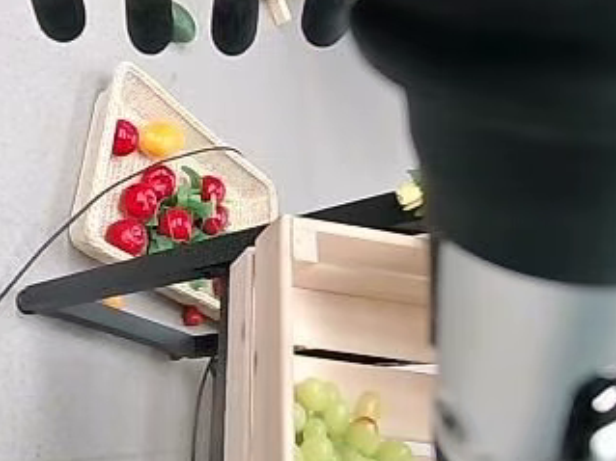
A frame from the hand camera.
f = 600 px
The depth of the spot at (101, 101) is 960 mm.
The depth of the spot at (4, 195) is 773 mm.
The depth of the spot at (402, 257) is 485 mm.
